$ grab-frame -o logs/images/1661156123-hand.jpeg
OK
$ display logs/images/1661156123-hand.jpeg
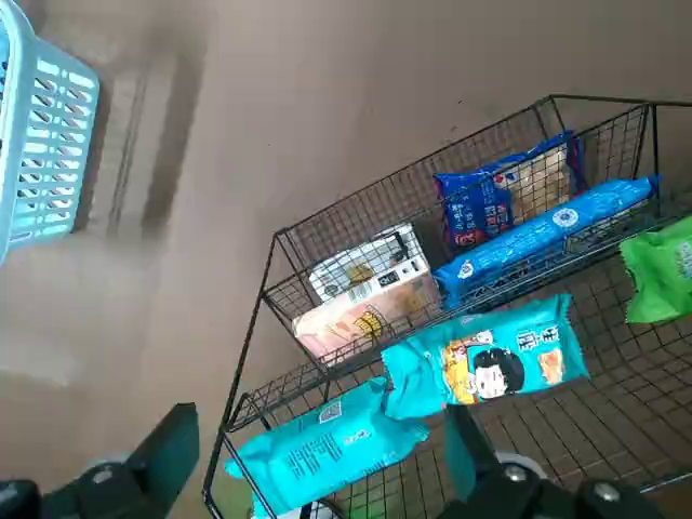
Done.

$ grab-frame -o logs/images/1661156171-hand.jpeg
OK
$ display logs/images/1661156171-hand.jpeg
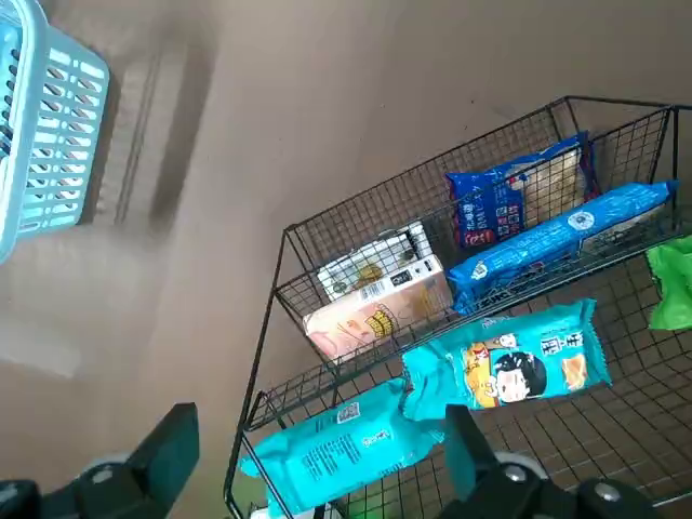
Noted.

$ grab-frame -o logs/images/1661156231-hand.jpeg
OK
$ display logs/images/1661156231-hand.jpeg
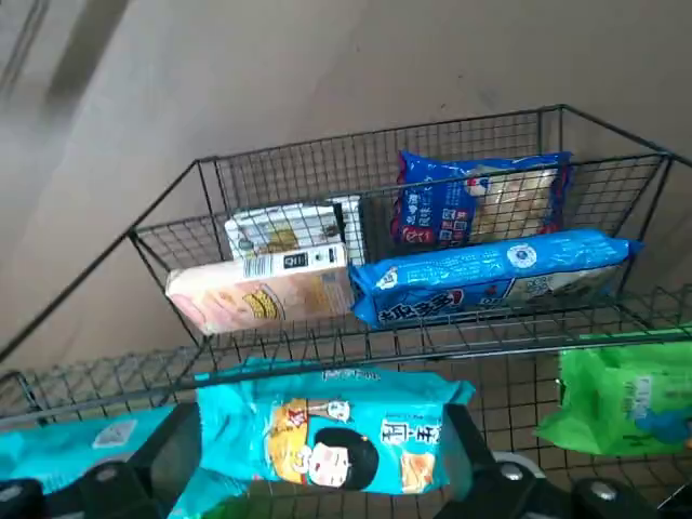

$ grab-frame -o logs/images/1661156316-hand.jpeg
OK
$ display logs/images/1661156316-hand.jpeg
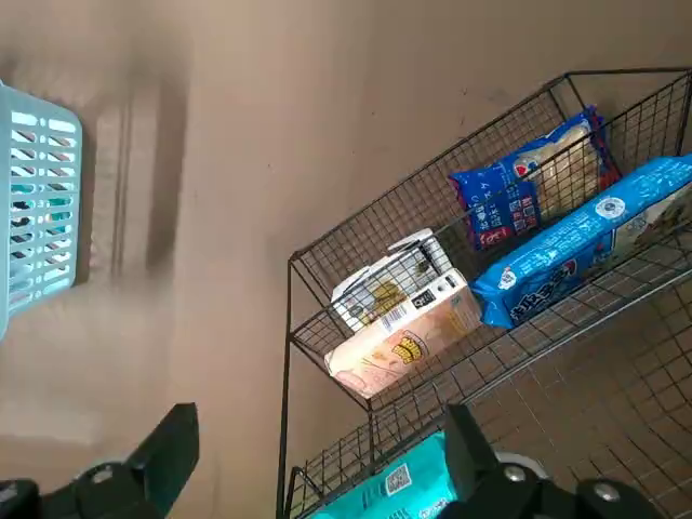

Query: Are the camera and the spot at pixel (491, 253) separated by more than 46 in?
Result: no
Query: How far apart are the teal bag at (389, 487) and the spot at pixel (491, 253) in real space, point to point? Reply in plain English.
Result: That's roughly 15.4 in.
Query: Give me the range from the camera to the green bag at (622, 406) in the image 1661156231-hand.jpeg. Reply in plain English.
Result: Maybe 6.2 in.
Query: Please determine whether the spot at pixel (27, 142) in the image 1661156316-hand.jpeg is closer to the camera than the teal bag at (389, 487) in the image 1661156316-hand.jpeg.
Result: no
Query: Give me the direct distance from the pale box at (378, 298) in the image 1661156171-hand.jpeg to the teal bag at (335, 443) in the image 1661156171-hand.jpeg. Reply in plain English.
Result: It's about 7.4 in.
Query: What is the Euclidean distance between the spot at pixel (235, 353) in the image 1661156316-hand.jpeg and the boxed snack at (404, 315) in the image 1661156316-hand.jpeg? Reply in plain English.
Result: approx 12.9 in
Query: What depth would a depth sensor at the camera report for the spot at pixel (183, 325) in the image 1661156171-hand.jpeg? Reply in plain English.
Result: Its depth is about 26.0 in.
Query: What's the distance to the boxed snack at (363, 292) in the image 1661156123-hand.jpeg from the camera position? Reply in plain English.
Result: About 17.0 in from the camera.
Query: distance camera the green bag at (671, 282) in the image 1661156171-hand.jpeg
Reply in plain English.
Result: 9.3 in.
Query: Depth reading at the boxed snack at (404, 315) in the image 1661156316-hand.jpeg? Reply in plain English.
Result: The boxed snack at (404, 315) in the image 1661156316-hand.jpeg sits about 15.4 in away.
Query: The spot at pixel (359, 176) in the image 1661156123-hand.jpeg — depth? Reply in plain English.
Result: 23.8 in or so.
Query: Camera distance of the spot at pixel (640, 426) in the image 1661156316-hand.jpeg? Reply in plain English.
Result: The depth is 24.1 in.
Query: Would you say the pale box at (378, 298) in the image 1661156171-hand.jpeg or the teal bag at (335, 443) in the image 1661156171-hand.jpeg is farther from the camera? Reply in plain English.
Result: The pale box is the more distant one.
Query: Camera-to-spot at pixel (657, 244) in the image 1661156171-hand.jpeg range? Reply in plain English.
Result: About 8.7 in.
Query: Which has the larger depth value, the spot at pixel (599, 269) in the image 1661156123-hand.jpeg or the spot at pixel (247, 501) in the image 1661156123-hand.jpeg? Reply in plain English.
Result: The spot at pixel (247, 501) in the image 1661156123-hand.jpeg, I'd say.
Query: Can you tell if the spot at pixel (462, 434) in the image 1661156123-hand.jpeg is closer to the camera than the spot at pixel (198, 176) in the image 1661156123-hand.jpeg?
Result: yes
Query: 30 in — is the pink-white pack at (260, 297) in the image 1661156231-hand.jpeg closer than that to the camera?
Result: yes
